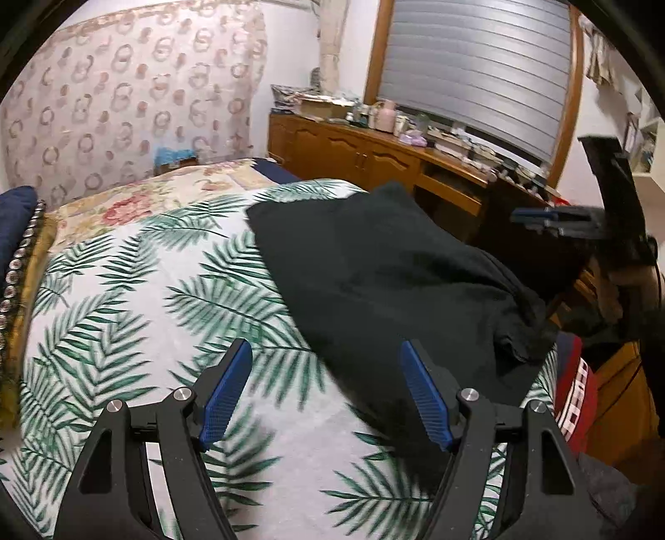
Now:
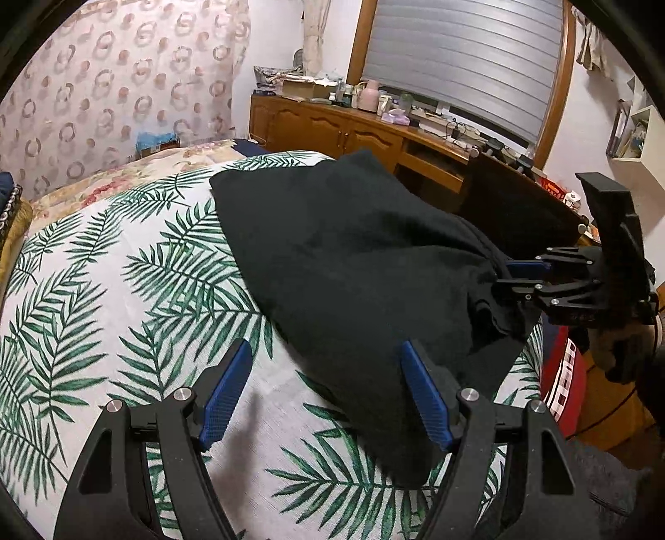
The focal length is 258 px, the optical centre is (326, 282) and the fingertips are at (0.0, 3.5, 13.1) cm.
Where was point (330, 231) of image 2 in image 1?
[368, 268]
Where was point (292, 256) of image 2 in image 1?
[339, 295]
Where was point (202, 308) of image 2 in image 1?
[253, 344]
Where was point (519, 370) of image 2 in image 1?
[535, 395]
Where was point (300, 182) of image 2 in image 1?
[335, 216]
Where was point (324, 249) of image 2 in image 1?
[365, 287]
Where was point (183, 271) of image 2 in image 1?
[229, 307]
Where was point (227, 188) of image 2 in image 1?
[265, 220]
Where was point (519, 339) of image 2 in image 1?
[535, 366]
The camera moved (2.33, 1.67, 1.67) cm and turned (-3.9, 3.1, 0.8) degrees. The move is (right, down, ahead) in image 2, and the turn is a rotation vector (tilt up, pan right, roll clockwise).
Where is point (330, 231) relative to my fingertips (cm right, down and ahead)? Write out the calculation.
In image 1: (368, 268)
Lens distortion: small
Without the rotation = (368, 268) rotated by (3.9, -3.1, -0.8) degrees = (354, 250)
Shift in x = 354 - 330 = 24 px
Pixels from centre = 354 - 326 = 28 px
Depth = (focal length * move right - pixels from centre * move ahead) / shift = (258 * 2.33 - 28 * 1.67) / 24 = (601.14 - 46.76) / 24 = 554.38 / 24 = 23.1 cm
Right of the camera = (x - centre x) * depth / focal length = (330 - 326) * 23.1 / 258 = 0.4 cm
Down from the camera = (y - centre y) * depth / focal length = (231 - 282) * 23.1 / 258 = -4.6 cm
Offset = (right, down, depth) - fingertips = (0.4, -4.6, 23.1) - (0.0, 3.5, 13.1) = (0.4, -8.1, 10.0) cm
Is that point where the fingertips would close? no
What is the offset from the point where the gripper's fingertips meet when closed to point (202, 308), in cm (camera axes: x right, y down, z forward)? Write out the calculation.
In image 1: (253, 344)
Lens distortion: too large to triangulate
Depth by eye: about 16.7 cm
Right of the camera: about -8.8 cm
Down from the camera: about 1.8 cm
Offset = (right, down, depth) - fingertips = (-8.8, 1.8, 16.7) - (0.0, 3.5, 13.1) = (-8.8, -1.7, 3.6) cm
Is that point where the fingertips would close? no
